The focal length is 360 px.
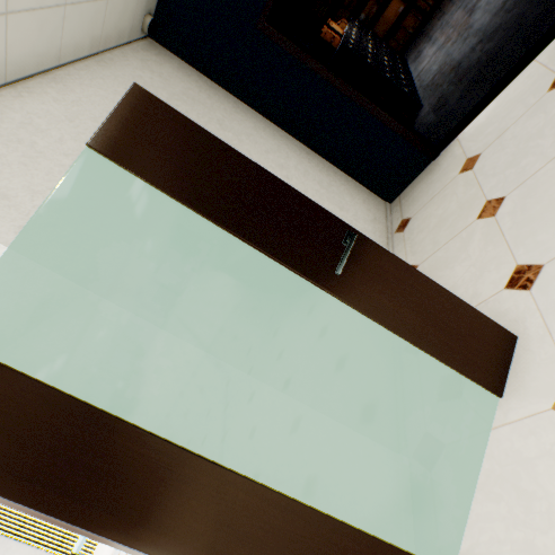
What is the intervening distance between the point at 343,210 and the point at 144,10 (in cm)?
249

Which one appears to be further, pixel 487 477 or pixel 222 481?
pixel 487 477

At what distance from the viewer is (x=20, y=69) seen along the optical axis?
216 centimetres

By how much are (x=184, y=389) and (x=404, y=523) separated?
1.25 metres

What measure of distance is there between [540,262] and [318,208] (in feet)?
4.22

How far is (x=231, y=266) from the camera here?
2198 millimetres

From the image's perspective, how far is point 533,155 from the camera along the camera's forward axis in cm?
250

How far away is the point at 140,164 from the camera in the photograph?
1.33 metres

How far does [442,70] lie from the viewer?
5074mm

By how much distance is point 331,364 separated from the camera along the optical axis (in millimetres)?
2134

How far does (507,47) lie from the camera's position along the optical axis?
3.72 metres

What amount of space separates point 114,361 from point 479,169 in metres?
2.96

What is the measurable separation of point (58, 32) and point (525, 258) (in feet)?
10.3

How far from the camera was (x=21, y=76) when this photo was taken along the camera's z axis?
220cm

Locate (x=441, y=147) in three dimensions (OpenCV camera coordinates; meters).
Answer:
(1.64, -1.30, 3.79)

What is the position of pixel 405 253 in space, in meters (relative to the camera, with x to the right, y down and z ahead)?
(1.12, -0.21, 3.26)

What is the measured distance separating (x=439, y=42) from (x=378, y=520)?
6.77 metres

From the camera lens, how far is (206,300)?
1.93 m

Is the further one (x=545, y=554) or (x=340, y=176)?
(x=340, y=176)

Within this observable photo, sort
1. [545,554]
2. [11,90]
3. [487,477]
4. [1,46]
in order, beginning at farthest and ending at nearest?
[11,90] → [1,46] → [487,477] → [545,554]

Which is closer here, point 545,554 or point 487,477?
point 545,554

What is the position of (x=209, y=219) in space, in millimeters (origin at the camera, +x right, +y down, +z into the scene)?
(-266, -220, 1385)

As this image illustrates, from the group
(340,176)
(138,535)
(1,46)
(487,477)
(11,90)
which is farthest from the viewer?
(340,176)
